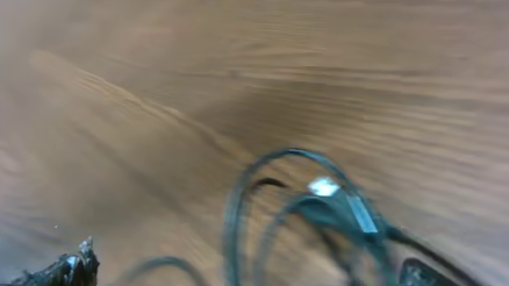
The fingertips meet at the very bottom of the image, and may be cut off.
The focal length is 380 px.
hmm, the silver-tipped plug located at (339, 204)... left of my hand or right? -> right
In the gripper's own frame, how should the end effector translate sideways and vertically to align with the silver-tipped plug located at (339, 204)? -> right 5.8 centimetres, then down 7.1 centimetres
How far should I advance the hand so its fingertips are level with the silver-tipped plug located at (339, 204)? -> about 13.6 centimetres
